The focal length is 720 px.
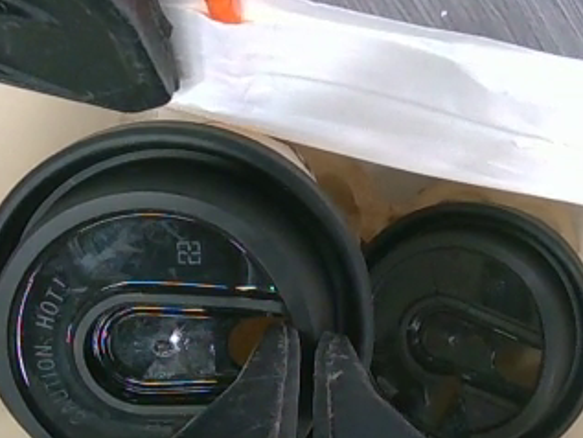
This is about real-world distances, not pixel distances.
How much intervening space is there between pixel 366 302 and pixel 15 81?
81 millimetres

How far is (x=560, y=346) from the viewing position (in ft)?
0.724

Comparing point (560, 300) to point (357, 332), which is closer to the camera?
point (357, 332)

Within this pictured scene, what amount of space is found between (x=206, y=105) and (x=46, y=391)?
7.1cm

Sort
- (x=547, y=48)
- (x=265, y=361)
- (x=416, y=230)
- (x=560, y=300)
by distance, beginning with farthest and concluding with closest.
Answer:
1. (x=547, y=48)
2. (x=416, y=230)
3. (x=560, y=300)
4. (x=265, y=361)

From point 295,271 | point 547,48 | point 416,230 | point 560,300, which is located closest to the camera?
point 295,271

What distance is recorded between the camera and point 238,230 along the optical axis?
137 mm

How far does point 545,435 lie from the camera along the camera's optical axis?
0.732 ft

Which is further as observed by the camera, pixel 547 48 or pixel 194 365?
pixel 547 48

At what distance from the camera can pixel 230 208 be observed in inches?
5.45

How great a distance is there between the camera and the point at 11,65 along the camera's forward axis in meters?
0.107

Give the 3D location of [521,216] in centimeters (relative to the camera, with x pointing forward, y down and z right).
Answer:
(23.5, -0.1, 7.6)

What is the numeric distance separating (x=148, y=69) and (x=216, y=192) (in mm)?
38

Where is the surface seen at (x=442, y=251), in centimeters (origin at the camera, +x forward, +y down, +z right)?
(23.7, 1.1, 5.0)

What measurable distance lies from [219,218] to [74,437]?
5.9cm

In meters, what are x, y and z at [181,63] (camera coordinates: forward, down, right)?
(0.121, -0.025, -0.018)

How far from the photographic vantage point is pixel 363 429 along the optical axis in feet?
0.284

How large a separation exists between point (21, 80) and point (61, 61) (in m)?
0.010

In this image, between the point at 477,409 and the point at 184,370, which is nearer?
the point at 184,370

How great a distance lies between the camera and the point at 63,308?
0.147m

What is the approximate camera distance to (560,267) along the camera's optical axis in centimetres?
22.6

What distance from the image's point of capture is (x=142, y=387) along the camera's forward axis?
0.500 ft

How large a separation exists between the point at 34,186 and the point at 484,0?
271 mm
